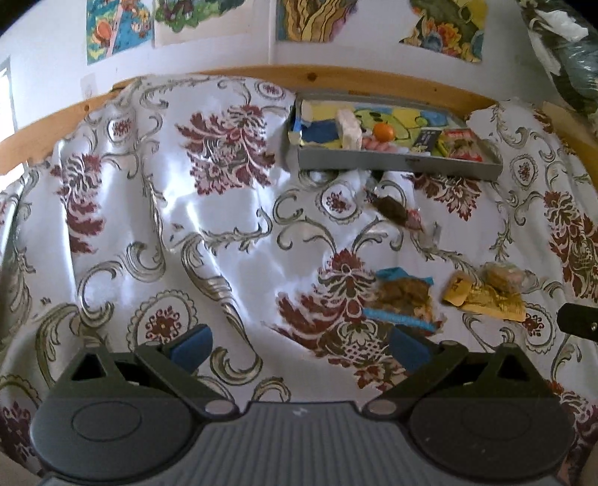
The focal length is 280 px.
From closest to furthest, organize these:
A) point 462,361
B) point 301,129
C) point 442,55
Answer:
point 462,361 < point 301,129 < point 442,55

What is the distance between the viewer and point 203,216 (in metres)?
0.30

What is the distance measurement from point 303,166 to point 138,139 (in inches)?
9.44

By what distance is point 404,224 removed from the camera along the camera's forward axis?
33.4cm

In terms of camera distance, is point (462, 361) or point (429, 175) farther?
point (429, 175)

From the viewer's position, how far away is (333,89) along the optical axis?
1.690ft

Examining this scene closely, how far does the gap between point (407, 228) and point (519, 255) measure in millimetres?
184

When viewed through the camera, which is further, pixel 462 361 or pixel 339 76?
pixel 339 76

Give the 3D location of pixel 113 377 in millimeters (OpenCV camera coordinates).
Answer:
(-55, 34, 62)

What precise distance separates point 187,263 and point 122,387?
189 millimetres

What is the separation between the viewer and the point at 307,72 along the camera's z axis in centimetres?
49.3

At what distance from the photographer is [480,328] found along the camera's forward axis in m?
0.21

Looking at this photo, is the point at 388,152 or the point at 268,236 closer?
the point at 268,236

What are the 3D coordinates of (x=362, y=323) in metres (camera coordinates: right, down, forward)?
(0.058, 0.060, 0.255)

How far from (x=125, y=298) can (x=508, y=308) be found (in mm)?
392

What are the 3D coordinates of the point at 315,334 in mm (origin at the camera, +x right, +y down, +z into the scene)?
(13, 67, 245)

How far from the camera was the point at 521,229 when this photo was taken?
338 mm

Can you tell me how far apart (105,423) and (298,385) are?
16.9 cm

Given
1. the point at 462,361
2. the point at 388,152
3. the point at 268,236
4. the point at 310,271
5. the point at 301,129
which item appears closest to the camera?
the point at 462,361

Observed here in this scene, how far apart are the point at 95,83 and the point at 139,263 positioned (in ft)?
2.31

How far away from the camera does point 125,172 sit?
11.95 inches

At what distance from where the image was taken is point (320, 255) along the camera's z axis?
1.008ft

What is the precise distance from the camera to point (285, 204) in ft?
1.24
